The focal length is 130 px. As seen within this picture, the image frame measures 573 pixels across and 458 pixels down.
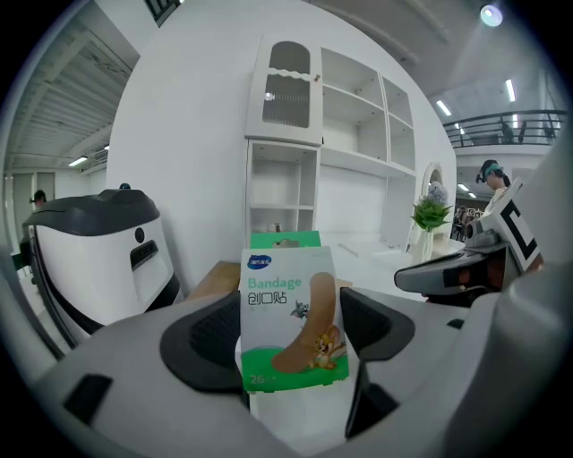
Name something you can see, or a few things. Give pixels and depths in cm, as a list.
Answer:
- small green-and-white bandage box (288, 318): 7.6 cm

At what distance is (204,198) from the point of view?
2.166 feet

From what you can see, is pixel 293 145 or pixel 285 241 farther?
pixel 293 145

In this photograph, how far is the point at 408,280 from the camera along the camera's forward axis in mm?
120

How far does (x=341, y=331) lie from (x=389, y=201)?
3.636ft

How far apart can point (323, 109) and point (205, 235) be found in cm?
98.7

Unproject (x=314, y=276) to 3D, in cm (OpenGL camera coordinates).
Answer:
(1.9, -3.4, -8.9)

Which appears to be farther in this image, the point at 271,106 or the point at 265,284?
the point at 271,106

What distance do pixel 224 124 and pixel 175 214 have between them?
22.49 inches

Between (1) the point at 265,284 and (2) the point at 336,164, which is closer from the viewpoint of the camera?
(1) the point at 265,284

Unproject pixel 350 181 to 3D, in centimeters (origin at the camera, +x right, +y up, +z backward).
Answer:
(41.4, 30.1, -80.9)

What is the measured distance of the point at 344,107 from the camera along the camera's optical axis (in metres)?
0.562

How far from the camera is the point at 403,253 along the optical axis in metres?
0.736

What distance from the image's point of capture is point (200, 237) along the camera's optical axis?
0.699 meters

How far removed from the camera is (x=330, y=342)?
6.9 cm

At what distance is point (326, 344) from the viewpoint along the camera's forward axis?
0.222 feet

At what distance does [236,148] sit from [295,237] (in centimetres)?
72.5

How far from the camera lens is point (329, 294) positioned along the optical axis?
8.4 cm
